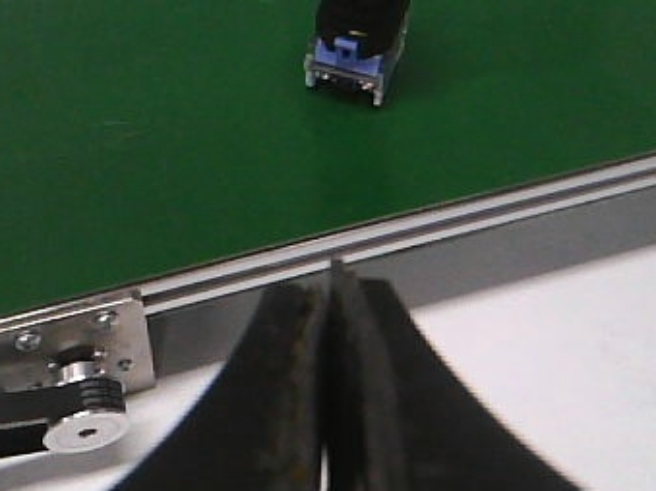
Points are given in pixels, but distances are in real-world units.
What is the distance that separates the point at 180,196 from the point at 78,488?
0.11 m

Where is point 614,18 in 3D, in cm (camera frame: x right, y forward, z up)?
(11.5, 37.5, 9.1)

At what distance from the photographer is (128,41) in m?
0.36

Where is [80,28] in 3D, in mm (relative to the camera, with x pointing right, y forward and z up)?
(-97, 365, 85)

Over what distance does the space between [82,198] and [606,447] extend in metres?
0.21

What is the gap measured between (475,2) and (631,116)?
0.258 feet

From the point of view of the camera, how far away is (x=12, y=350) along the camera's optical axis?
30.8 centimetres

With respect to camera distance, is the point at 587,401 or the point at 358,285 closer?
the point at 358,285

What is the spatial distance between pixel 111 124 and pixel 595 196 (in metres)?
0.18

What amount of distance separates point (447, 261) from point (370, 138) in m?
0.07

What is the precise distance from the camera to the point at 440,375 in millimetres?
95

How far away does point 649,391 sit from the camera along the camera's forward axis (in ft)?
1.21

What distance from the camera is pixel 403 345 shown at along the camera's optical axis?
0.337 ft

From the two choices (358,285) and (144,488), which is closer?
(144,488)

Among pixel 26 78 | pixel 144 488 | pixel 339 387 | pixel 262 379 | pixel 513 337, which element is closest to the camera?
pixel 144 488

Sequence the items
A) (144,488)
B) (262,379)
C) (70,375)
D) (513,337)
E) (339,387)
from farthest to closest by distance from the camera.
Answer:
(513,337), (70,375), (339,387), (262,379), (144,488)

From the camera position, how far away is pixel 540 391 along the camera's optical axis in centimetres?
36.7

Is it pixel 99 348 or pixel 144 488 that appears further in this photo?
pixel 99 348

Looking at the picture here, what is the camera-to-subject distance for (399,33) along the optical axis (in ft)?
1.06

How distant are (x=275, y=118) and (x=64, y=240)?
0.09 meters

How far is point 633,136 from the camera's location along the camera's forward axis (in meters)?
0.34

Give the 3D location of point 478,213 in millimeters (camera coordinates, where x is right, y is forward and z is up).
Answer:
(53, 335, 11)

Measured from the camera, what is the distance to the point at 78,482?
13.62 inches
